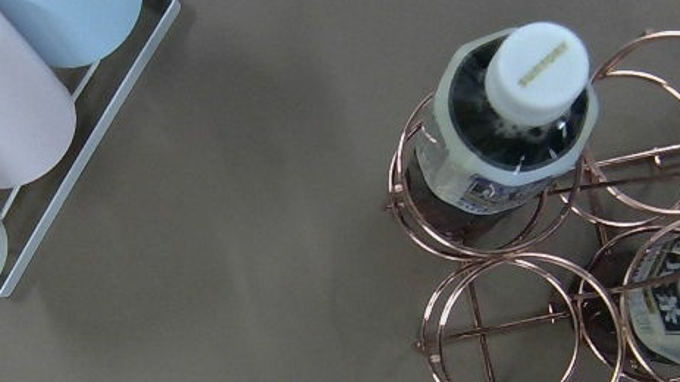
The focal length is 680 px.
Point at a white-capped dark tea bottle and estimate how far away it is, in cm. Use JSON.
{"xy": [513, 107], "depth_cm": 27.3}
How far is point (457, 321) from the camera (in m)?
0.465
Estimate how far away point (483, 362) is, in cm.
46.3
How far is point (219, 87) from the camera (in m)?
0.486
